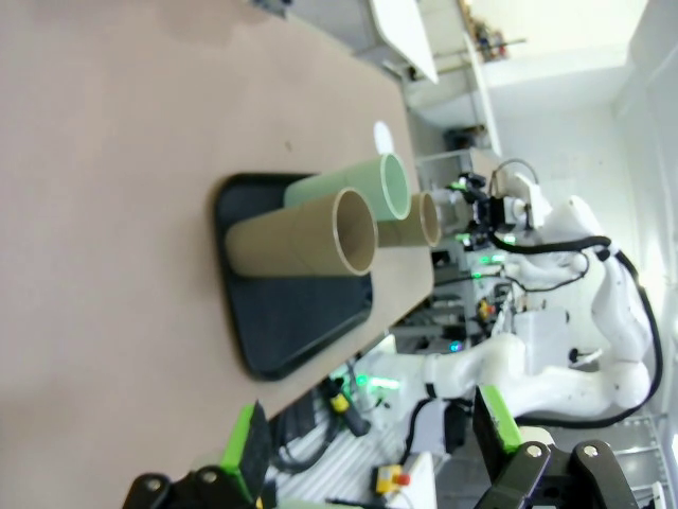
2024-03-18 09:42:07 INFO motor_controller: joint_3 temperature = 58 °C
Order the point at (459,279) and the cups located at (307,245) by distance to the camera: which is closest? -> Checking the point at (459,279) against the cups located at (307,245), the one with less depth is the cups located at (307,245).
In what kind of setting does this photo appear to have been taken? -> A robotics laboratory or workshop
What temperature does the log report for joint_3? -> 58 °C
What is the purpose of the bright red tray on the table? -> The tray on the table is black, not bright red.
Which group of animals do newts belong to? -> Newts belong to the amphibians.
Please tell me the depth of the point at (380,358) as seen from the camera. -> Along the camera's viewing axis, the point at (380,358) is 100.2 cm out.
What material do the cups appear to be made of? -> The cups appear to be made of plastic or a similar moulded material.
